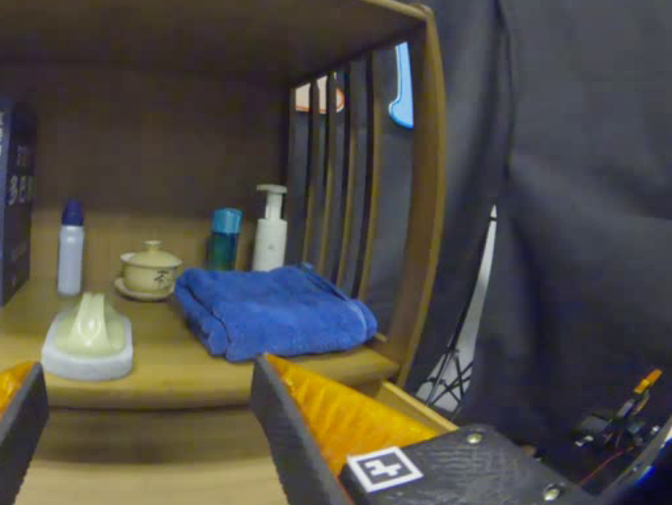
1. How far does the saucer near (149, 297) lie from the point of view of this shot? (Unit: mm)
499 millimeters
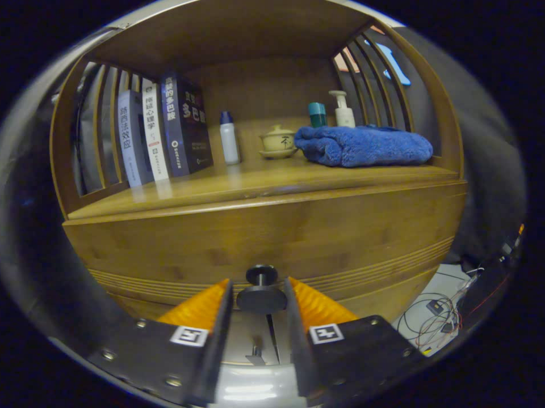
2. How far does the folded blue towel near (363, 147) lie from the point of view of this shot? (Unit: mm)
176 millimeters
